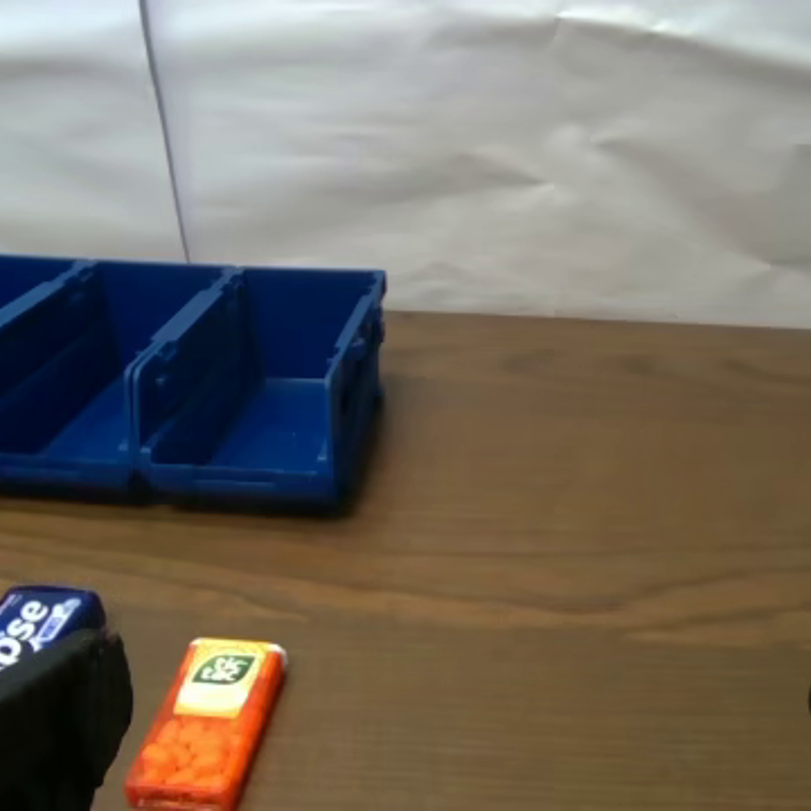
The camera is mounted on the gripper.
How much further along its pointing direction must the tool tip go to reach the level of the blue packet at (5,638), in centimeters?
Still 13 centimeters.
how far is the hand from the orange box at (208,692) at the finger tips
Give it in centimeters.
Something like 21 centimeters.
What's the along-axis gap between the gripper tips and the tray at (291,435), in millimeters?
313 millimeters or so.
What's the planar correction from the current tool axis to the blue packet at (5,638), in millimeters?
It's 180 millimeters to the left and 131 millimeters down in the gripper's frame.
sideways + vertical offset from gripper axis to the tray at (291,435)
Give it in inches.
To line the gripper up with the tray at (291,435) in its own frame, it should move 5 inches to the left and 6 inches down.
